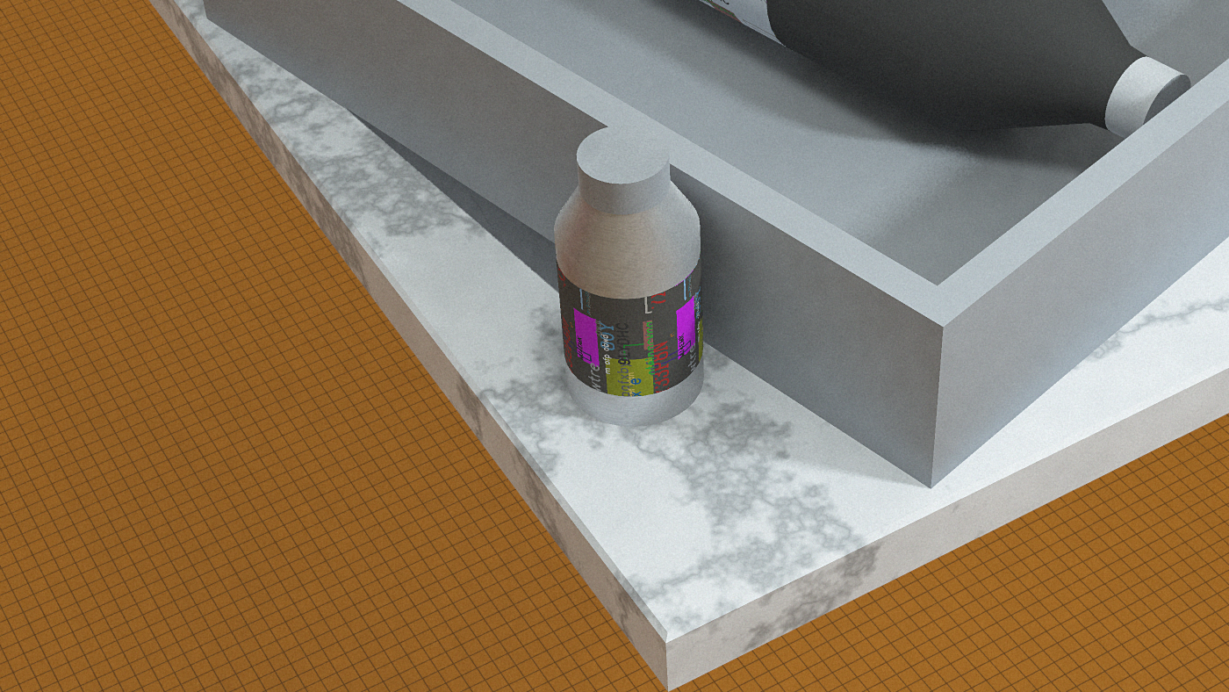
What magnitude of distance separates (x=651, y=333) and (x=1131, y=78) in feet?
0.674

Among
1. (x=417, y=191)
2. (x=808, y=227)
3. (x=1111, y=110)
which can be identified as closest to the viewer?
(x=808, y=227)

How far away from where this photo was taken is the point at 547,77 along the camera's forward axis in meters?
0.802

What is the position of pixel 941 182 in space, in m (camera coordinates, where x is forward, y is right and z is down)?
(0.862, 0.125, -0.063)

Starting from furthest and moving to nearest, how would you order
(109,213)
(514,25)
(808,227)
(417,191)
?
(109,213) > (514,25) > (417,191) > (808,227)

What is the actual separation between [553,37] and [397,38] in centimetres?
10.3

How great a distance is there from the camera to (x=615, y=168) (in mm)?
722

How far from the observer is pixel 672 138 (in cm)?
77.4

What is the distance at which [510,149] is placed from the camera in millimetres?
837

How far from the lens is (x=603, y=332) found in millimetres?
751

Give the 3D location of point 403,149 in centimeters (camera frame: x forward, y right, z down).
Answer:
(89.5, -8.4, -7.8)

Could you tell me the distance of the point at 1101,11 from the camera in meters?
0.827

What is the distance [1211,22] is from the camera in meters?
0.926

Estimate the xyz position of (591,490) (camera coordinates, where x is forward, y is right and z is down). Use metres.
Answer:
(0.760, -0.008, 0.049)

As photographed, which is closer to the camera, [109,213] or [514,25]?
[514,25]

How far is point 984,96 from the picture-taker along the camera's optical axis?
0.833m

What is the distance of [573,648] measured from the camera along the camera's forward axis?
176.0cm

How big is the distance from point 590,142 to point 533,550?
3.703ft

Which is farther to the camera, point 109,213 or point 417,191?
point 109,213

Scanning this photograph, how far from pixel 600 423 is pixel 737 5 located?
0.677 feet

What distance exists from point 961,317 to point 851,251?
44 millimetres

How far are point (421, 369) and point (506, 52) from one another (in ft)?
3.911
